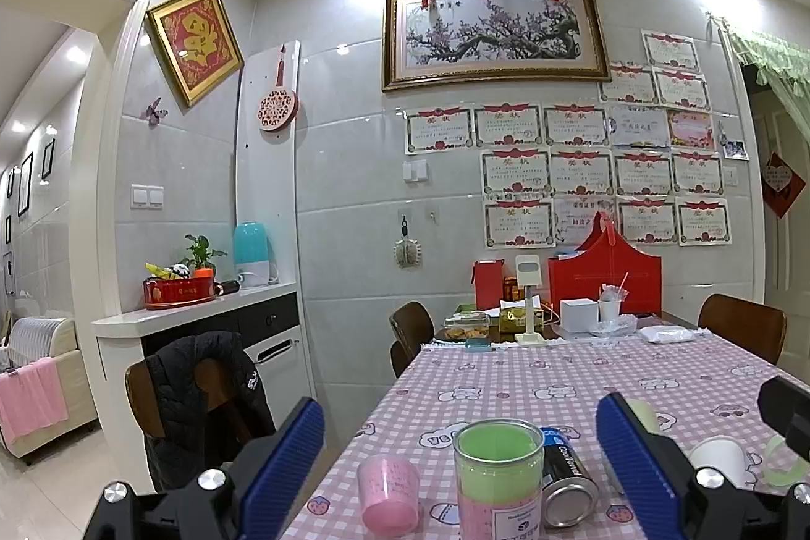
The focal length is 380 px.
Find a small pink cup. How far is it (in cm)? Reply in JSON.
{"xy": [388, 478], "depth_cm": 33.7}
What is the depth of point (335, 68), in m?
1.457
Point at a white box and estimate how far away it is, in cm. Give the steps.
Pixel: (580, 314)
Edge pixels: (560, 316), (598, 314)
Apparent size = √((598 − 560)² + (316 − 314)²) = 38 px
Physical size ≈ 11.3 cm
Depth = focal length × physical size / apparent size = 380 × 11.3 / 38 = 113.0 cm
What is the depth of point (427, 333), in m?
1.264
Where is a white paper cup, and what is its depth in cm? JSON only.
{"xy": [721, 453], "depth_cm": 28.9}
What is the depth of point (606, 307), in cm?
107.9
